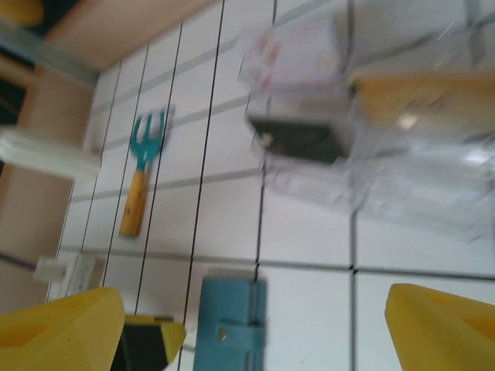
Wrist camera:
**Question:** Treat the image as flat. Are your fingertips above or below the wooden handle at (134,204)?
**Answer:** The fingertips appear below the wooden handle at (134,204) in the image.

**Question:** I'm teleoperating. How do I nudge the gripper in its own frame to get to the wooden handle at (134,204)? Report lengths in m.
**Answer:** The TCP reaches the wooden handle at (134,204) after a tool-frame translation of 0.17 metres left, 0.15 metres down and 0.33 metres forward.

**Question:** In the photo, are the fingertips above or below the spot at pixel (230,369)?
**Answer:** In the photo, the fingertips are above the spot at pixel (230,369).

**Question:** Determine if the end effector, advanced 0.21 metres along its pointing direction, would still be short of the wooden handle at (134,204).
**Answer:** yes

